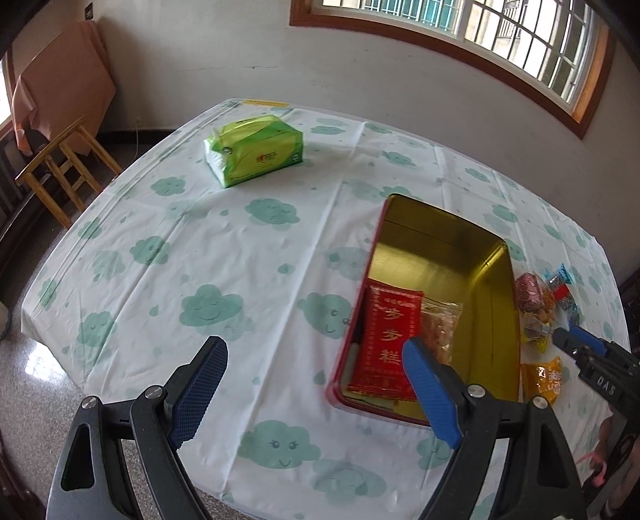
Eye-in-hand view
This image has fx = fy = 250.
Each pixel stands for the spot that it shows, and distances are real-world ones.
* **line length pixel (459, 255) to pixel (445, 290):** 2.7 in
* **farther item, pixel (307, 212) vs pixel (445, 290):** pixel (307, 212)
* **lens-to-pixel (456, 383) distance:** 2.8 in
* **pixel (379, 290) distance to camera:** 9.0 in
* **pixel (459, 255) range from camera:** 12.1 in
* **distance from camera to pixel (381, 356):** 7.4 in
* **pixel (180, 421) z-depth:** 2.3 in
